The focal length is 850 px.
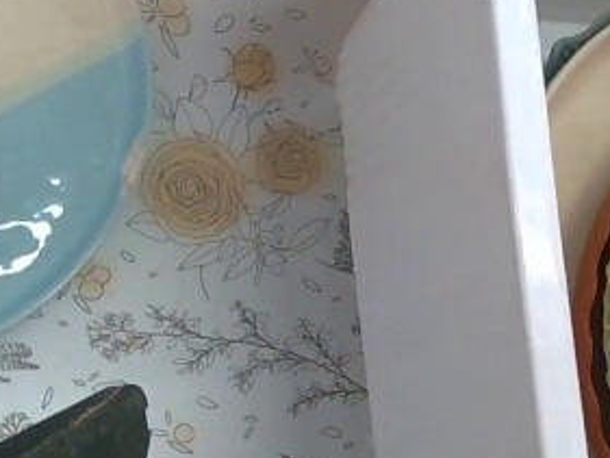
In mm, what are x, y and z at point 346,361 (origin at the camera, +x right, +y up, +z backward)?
(17, -54, -343)

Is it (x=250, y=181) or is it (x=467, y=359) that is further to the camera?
(x=250, y=181)

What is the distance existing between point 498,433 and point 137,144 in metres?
0.18

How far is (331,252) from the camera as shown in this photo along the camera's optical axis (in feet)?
1.15

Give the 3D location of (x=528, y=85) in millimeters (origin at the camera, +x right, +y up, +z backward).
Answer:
(50, 32, -190)

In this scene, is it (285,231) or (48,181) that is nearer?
(48,181)

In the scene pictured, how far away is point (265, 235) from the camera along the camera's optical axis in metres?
0.34

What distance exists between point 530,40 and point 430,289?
8.3cm

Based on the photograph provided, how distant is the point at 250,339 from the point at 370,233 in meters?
0.07

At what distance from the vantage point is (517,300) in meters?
0.19

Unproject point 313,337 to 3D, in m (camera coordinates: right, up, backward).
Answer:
(0.004, -0.044, -0.340)

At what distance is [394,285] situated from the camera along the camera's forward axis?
28.2 cm

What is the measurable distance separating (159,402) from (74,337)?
0.04 m

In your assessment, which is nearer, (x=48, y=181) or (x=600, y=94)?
(x=600, y=94)

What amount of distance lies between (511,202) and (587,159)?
0.341 ft

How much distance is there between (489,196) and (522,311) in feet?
0.10

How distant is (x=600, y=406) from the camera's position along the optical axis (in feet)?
0.82

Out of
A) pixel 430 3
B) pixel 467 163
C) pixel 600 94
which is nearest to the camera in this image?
pixel 467 163

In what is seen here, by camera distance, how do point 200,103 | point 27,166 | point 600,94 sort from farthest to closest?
point 200,103 > point 27,166 > point 600,94

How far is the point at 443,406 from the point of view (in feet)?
0.80

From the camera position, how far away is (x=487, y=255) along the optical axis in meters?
0.20

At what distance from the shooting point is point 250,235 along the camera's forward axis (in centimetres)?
33.9

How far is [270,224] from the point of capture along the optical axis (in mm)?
342
